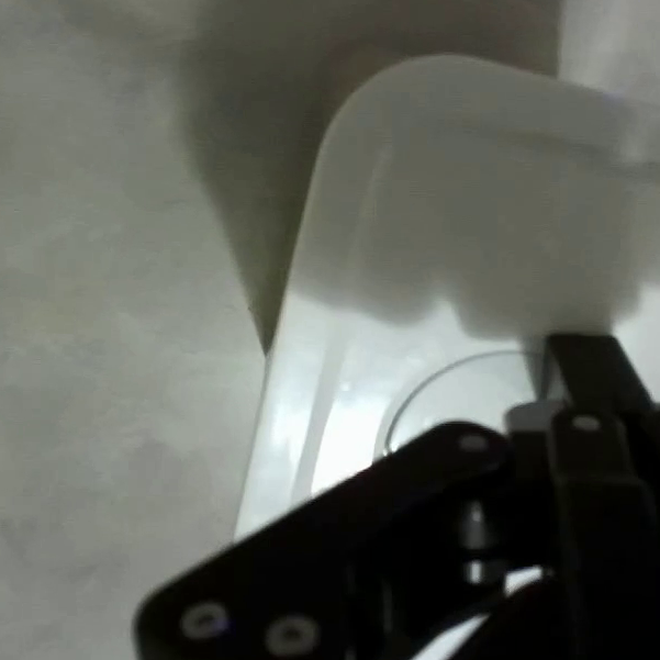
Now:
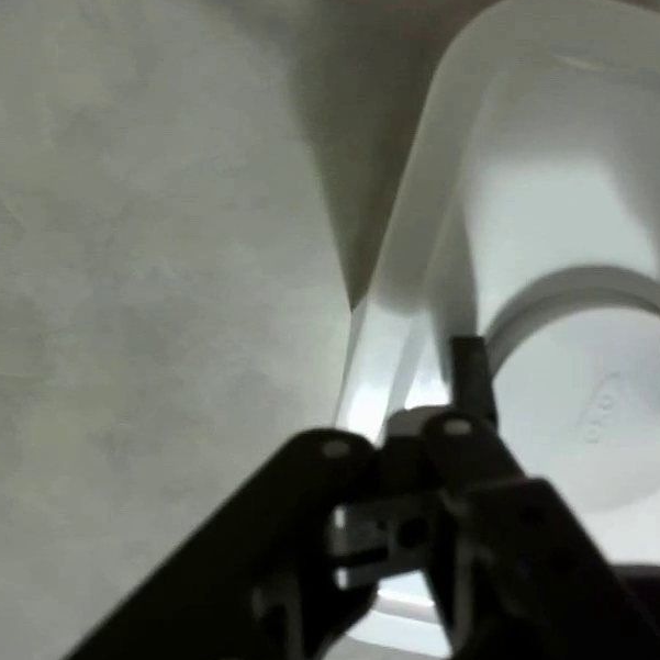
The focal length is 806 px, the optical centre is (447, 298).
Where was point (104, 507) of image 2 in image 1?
[7, 595]
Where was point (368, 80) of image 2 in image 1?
[243, 138]
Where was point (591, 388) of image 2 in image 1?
hidden
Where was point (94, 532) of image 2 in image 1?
out of view
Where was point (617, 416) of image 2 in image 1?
hidden
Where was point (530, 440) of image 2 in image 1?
hidden
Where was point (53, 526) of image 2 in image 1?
out of view
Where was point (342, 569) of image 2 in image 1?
on the gripper
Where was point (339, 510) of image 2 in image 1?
on the gripper
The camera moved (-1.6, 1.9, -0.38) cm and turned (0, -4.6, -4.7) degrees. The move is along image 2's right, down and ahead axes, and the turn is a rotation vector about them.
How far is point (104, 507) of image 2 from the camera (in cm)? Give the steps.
Match in image 1: (7, 595)
Lens distortion: small
Corrected for the turn = (7, 595) rotated by (0, 4.6, 4.7) degrees = (66, 550)
Disparity in y = 550 - 507 = 43 px
Pixels from centre = 550 - 298 = 252 px
Depth = (focal length * move down - pixels from centre * move ahead) / disparity = (806 * 1.9 - 252 * (-0.38)) / 43 = (1531.4 - (-95.76)) / 43 = 1627.16 / 43 = 37.8 cm
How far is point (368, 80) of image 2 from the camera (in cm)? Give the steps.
Match in image 1: (243, 138)
Lens distortion: small
Corrected for the turn = (243, 138) rotated by (0, 4.6, 4.7) degrees = (324, 127)
Disparity in y = 127 - 80 = 47 px
Pixels from centre = 127 - 298 = -171 px
Depth = (focal length * move down - pixels from centre * move ahead) / disparity = (806 * 1.9 - (-171) * (-0.38)) / 47 = (1531.4 - 64.98) / 47 = 1466.42 / 47 = 31.2 cm
